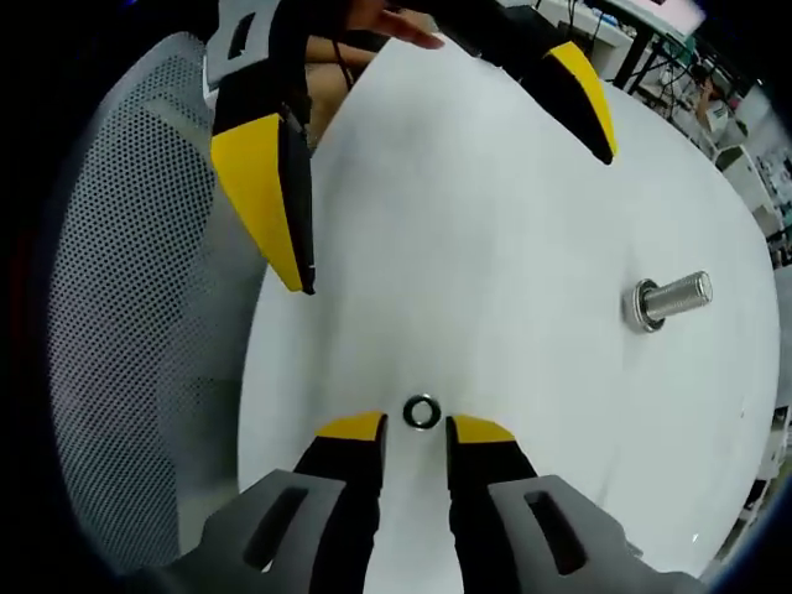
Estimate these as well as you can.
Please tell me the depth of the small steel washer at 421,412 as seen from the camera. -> Approx. 12.6 cm
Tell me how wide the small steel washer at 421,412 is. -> Approx. 2.0 cm
